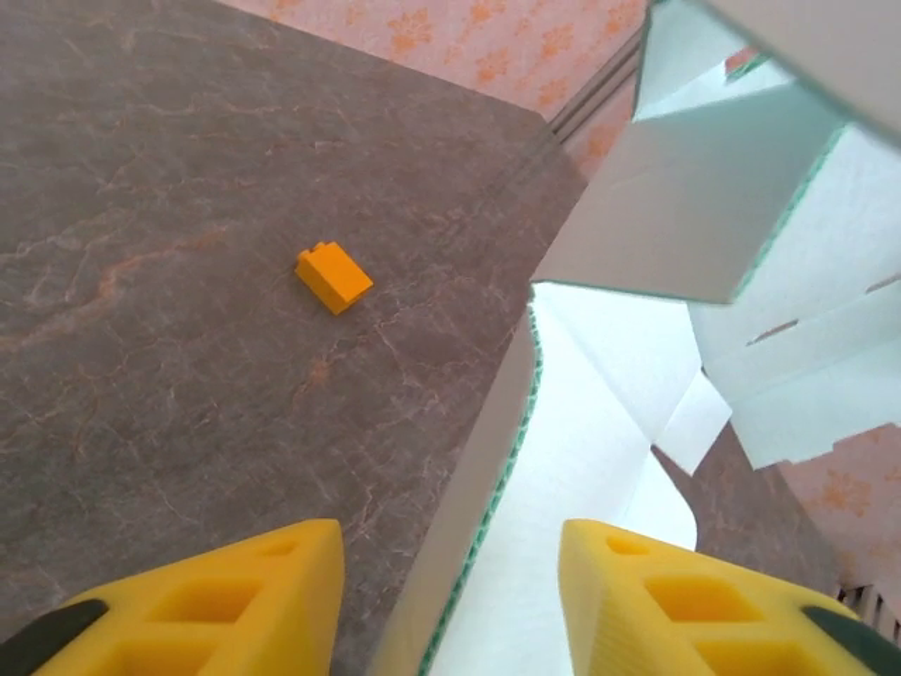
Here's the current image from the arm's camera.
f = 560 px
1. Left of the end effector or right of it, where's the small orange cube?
Left.
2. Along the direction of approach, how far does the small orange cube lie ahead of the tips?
About 10.1 inches.
